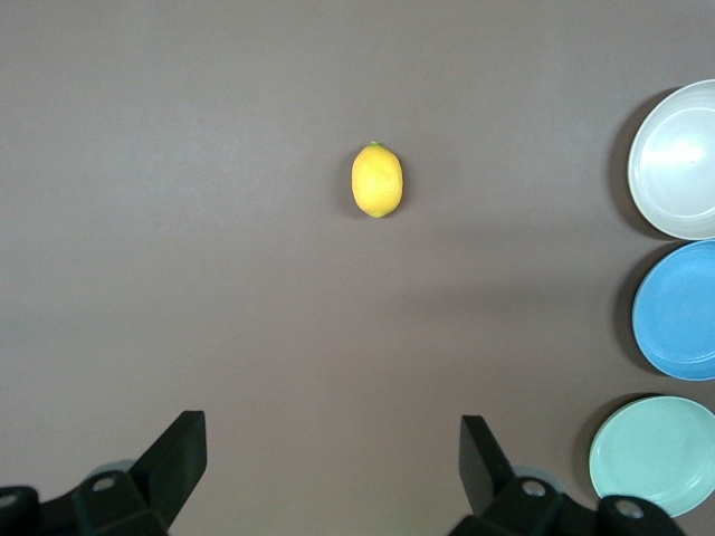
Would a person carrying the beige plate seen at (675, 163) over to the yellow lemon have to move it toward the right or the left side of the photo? left
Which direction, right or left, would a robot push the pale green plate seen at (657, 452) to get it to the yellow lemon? left
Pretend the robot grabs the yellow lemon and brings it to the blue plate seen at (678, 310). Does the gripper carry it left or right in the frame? right
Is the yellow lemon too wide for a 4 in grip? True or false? false
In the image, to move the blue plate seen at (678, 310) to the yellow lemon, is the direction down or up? up
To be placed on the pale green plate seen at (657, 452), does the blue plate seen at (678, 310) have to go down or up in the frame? down
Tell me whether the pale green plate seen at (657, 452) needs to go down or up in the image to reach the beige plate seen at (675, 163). up
